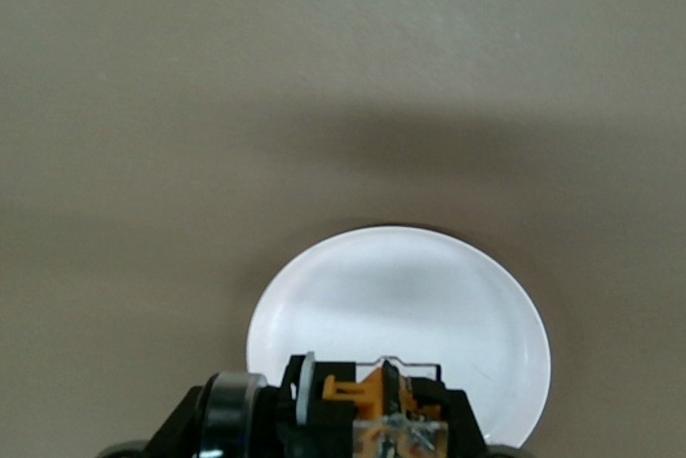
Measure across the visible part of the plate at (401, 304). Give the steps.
Actual span ≈ 17.1 cm
Edges: (270, 284), (551, 361)
Span in the image = sqrt((551 - 270)^2 + (361 - 284)^2) = 291 px
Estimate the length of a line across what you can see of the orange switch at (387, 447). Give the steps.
Actual span ≈ 2.3 cm
Edges: (354, 457), (446, 430)
Span in the image = sqrt((446 - 354)^2 + (457 - 430)^2) = 96 px
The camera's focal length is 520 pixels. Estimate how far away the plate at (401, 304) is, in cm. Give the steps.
Distance = focal length * actual span / span in the image = 520 * 17.1 / 291 = 30.6 cm
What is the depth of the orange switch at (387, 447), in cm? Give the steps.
Distance = focal length * actual span / span in the image = 520 * 2.3 / 96 = 12.5 cm
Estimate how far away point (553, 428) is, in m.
0.330
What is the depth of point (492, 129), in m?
0.283
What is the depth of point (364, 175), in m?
0.300
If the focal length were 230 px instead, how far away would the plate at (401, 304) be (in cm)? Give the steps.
Distance = focal length * actual span / span in the image = 230 * 17.1 / 291 = 13.5 cm
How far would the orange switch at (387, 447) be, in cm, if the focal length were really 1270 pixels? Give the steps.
Distance = focal length * actual span / span in the image = 1270 * 2.3 / 96 = 30.4 cm
